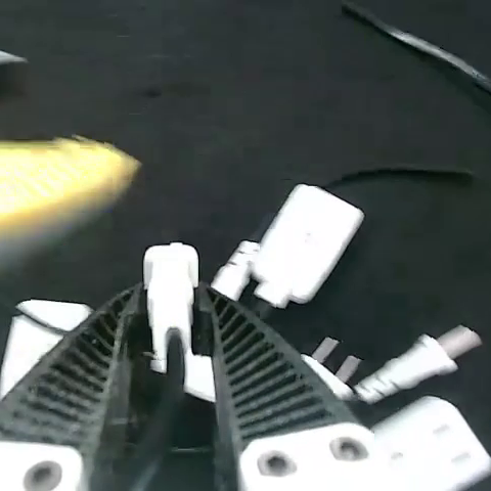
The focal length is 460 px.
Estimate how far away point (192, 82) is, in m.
0.266
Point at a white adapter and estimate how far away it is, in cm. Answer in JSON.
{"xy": [311, 230], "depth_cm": 21.2}
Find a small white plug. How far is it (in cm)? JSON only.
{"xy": [430, 358], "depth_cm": 19.3}
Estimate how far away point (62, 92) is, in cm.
26.8
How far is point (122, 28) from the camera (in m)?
0.281
